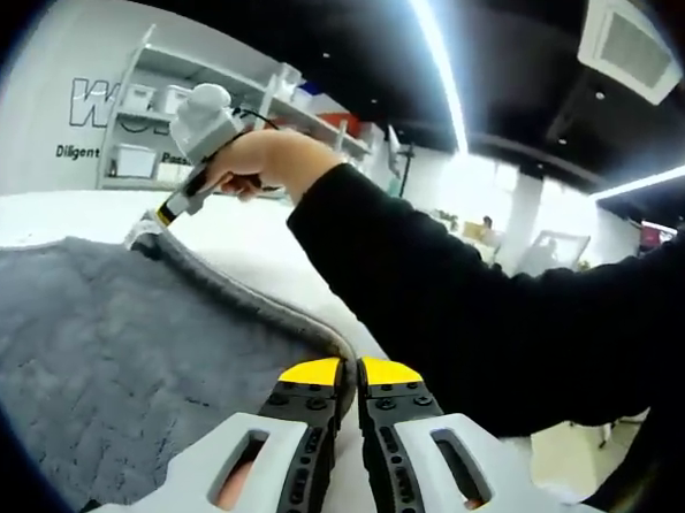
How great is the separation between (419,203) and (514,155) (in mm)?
2290

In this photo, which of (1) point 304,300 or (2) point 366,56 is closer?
(1) point 304,300

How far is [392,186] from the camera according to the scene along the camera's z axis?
1.878m

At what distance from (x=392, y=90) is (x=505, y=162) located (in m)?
2.684

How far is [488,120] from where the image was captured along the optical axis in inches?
118.00

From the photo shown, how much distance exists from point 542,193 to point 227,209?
5048 millimetres

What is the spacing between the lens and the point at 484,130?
3.385m

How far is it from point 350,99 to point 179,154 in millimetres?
2911

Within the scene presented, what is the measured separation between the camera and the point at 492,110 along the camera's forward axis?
2.700 metres

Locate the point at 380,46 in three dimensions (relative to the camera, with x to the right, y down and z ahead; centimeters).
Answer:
(43.9, -247.5, 206.5)

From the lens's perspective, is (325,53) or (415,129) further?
(415,129)

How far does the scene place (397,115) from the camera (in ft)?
12.473

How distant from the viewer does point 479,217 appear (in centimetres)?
411.9

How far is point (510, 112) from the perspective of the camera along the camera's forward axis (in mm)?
2484

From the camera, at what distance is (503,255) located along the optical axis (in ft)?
12.462

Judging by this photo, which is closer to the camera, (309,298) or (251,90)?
(309,298)

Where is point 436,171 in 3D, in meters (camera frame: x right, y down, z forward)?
(1.957, -1.748, 4.595)

